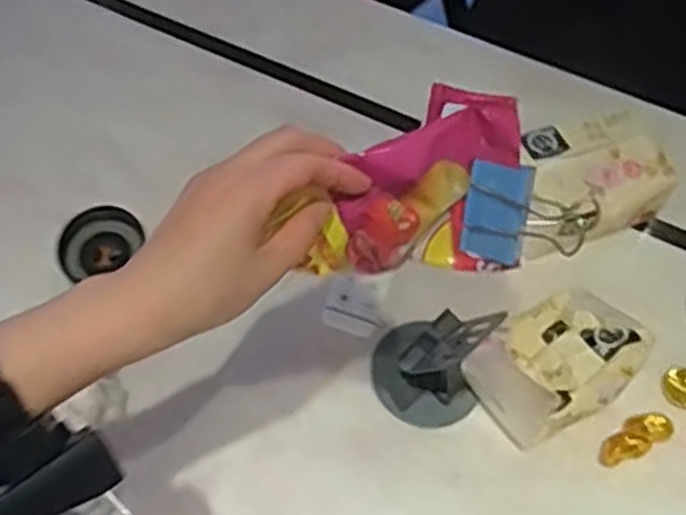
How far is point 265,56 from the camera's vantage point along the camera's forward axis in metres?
0.909

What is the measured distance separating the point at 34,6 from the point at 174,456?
54.3 cm

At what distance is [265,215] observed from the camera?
0.408 meters

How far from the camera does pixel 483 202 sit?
0.474 metres

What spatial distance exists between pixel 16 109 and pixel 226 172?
0.540m

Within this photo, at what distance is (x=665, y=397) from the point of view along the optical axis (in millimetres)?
729

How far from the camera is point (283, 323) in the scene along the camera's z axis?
0.726m

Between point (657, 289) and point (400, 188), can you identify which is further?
point (657, 289)

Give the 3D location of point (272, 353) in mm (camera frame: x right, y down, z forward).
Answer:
(-63, 80, 715)

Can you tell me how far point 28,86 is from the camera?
865 millimetres

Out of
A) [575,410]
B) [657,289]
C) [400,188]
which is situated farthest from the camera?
[657,289]

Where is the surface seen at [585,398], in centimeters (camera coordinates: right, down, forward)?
(18.1, 10.7, 68.3)

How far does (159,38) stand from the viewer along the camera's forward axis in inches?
34.49

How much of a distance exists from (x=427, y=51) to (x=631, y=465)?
0.450 meters

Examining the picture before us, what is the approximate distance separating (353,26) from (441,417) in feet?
1.438

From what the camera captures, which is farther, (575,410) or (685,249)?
(685,249)

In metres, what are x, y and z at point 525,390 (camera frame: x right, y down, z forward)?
(0.135, 0.100, 0.672)

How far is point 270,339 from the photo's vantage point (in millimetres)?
719

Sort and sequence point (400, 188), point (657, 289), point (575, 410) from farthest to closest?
point (657, 289) > point (575, 410) > point (400, 188)

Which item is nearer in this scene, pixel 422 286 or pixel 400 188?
pixel 400 188

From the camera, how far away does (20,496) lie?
37.9 centimetres

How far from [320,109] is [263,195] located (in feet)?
1.585

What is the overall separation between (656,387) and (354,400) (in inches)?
9.71
